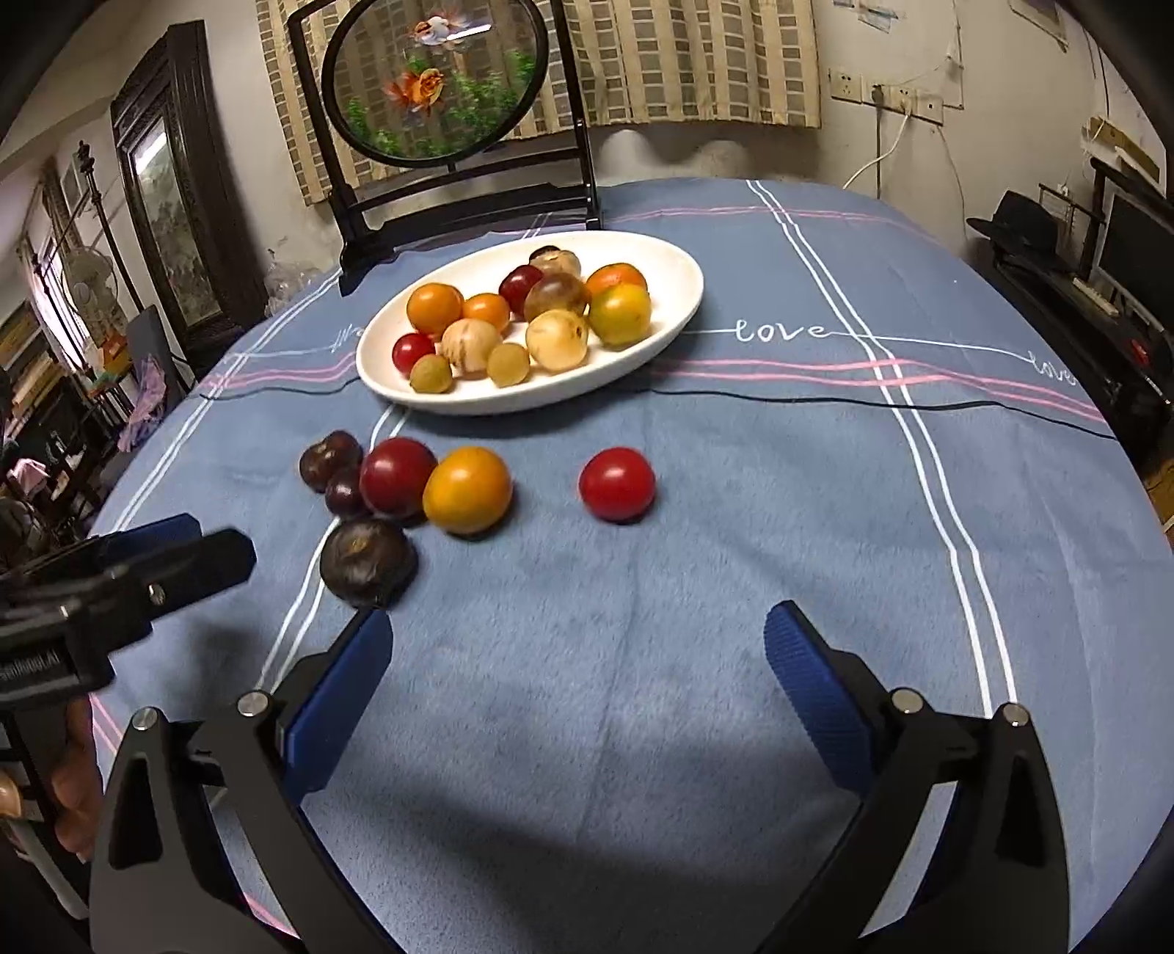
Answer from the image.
When passing the small red tomato at pixel (617, 481) over to the red fruit at pixel (393, 475), does the object travel leftward in the photo?
Options: yes | no
yes
Someone behind the camera is looking at the small red tomato at pixel (617, 481). Which way should they turn their head to see the orange tomato at pixel (434, 306), right or left?
Options: right | left
left
For the small red tomato at pixel (617, 481) and the orange tomato at pixel (434, 306) to be equally far from the camera by moving only the small red tomato at pixel (617, 481), should the small red tomato at pixel (617, 481) go away from the camera or toward the camera?
Options: toward the camera | away from the camera
away from the camera
If you crop this photo a little at a time from the top edge, which of the small red tomato at pixel (617, 481) or the orange tomato at pixel (434, 306) gets cut off first?
Options: the orange tomato | the small red tomato
the orange tomato
